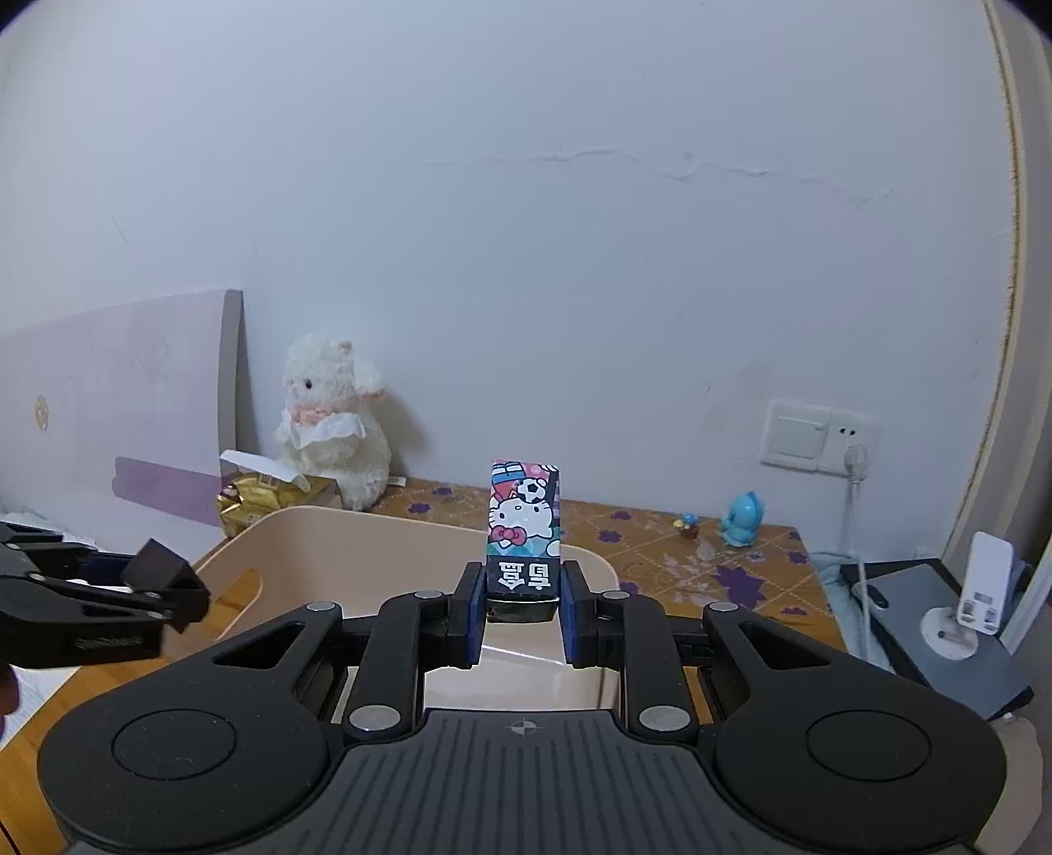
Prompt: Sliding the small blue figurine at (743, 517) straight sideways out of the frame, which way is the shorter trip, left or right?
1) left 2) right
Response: 2) right

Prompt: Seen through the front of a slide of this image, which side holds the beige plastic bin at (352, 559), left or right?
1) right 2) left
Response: 2) left

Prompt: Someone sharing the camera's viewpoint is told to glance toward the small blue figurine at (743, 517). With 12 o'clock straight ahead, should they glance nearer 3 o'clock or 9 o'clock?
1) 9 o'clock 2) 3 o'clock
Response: 2) 3 o'clock

